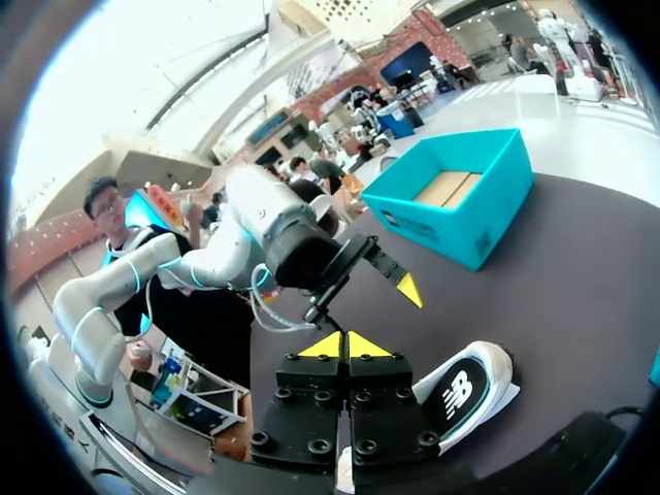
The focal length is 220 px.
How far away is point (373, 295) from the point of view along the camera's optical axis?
0.498m

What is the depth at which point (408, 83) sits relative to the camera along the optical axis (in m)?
4.646

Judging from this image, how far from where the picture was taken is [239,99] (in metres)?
4.949

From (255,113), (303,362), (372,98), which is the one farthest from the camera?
(255,113)

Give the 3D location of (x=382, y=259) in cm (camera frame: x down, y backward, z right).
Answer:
(0.7, -24.2, 4.1)

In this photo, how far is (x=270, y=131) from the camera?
5849 mm

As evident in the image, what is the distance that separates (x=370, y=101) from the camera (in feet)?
15.032

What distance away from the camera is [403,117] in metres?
3.794

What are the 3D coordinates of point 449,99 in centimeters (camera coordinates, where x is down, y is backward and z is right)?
(-395.8, -407.4, 266.2)

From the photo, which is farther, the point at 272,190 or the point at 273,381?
the point at 273,381

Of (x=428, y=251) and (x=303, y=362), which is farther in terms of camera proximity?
(x=428, y=251)

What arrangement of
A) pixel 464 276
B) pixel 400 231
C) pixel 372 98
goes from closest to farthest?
pixel 464 276 → pixel 400 231 → pixel 372 98

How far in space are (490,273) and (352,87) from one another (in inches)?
261.15

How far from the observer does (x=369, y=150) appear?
440.9 centimetres

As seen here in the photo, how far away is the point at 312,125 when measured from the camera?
15.173ft

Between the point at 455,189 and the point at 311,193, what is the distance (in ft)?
4.287

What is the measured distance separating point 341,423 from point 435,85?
23.559 ft

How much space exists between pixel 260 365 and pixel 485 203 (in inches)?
28.91

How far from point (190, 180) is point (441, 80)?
8.378 m

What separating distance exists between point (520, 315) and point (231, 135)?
7790 millimetres

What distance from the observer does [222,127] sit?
527.7 centimetres

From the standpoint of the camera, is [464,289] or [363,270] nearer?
[464,289]

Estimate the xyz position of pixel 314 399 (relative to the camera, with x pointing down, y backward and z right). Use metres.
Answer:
(0.052, -0.064, -0.011)
